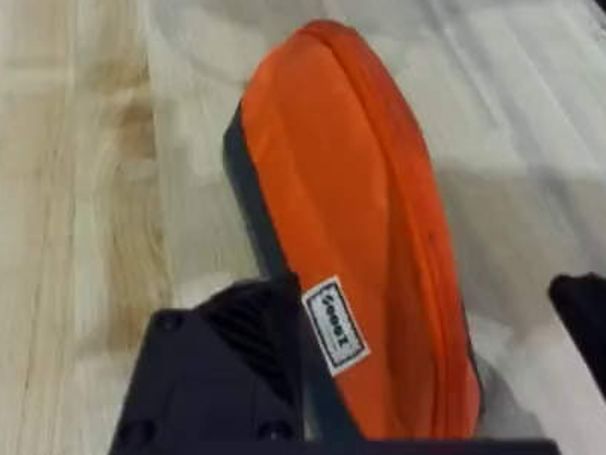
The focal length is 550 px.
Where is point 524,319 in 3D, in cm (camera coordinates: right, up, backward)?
(11.8, -4.9, -29.1)

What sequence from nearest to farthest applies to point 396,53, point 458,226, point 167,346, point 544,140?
point 167,346 < point 458,226 < point 544,140 < point 396,53

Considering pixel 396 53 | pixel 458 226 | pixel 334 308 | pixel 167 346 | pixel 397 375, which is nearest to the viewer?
pixel 167 346

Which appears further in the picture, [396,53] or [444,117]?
[396,53]

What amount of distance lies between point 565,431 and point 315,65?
0.208 meters

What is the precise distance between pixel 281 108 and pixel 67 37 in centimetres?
19.3

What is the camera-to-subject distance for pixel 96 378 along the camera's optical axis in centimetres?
24.8

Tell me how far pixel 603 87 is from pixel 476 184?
15.9 cm

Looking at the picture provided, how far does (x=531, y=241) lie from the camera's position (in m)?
0.322

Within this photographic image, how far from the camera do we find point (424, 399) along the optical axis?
20.2 centimetres

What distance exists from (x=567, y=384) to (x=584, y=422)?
0.062 feet

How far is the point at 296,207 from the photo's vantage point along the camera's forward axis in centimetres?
26.2

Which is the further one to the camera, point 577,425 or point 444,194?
point 444,194

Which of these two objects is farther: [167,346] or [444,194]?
[444,194]

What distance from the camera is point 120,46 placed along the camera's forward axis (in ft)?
1.249

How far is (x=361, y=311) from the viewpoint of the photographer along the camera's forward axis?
22.1cm

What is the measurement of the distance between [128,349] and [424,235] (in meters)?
0.148

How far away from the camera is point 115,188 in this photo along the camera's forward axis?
311 mm

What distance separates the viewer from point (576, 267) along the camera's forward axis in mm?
315

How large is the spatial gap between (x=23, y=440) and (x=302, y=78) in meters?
0.203

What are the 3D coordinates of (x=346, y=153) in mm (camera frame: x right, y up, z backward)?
(19, 31, -238)

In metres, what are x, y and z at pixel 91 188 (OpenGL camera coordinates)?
(-0.118, 0.021, -0.309)

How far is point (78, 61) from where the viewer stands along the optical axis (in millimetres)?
368
